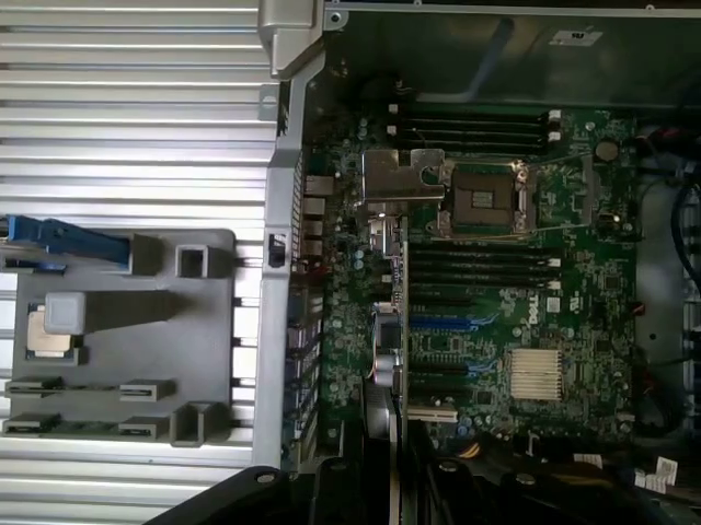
I'd like the distance from the camera to the processor socket. Give it in cm. Digits only. If something is missing from the image, reply "None".
40.1
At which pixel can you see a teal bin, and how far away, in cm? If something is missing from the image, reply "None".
None
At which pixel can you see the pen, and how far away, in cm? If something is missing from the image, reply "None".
None
How far is the surface at (x=246, y=298) from the surface at (x=472, y=49)? Give it in cm. Digits only.
29.1
Could you work out the distance between the surface at (x=296, y=459) and the surface at (x=698, y=194)? Give it in cm. Digits only.
39.3
